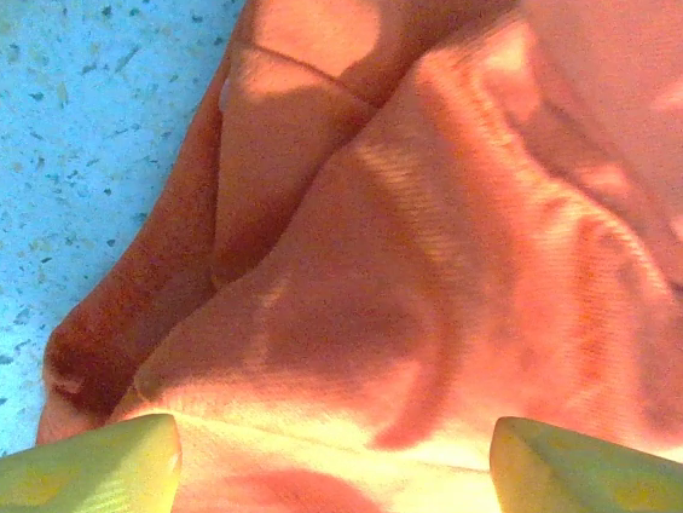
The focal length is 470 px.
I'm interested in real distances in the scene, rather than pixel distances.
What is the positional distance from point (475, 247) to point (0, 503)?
0.367 ft

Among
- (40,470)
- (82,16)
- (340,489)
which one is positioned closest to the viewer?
(40,470)

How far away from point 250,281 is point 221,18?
0.07m

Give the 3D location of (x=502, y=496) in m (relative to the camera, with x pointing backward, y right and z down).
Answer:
(-0.088, 0.030, 0.045)

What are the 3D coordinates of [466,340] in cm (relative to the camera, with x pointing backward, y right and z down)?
(-12.6, 3.3, 2.2)

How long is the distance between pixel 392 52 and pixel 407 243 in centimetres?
5.2

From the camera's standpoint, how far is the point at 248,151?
0.12 metres

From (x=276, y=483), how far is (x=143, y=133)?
4.01 inches

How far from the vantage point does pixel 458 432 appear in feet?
0.41

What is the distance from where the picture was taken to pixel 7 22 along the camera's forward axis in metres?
0.11

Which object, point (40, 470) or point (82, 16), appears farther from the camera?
point (82, 16)

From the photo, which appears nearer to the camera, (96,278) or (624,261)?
(96,278)

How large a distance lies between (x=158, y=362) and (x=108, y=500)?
0.04m

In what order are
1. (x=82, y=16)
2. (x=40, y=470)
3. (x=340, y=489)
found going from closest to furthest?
(x=40, y=470)
(x=82, y=16)
(x=340, y=489)

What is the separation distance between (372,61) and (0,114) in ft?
0.30

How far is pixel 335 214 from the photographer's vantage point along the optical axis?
0.12 metres

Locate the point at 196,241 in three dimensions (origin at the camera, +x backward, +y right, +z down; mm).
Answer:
(-123, -38, -4)

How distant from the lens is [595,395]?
13.9 centimetres

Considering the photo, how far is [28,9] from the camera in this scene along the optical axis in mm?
107

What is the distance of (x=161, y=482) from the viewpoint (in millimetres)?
84

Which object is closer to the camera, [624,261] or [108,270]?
[108,270]

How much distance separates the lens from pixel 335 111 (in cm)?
12.5

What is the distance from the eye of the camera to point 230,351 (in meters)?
0.10
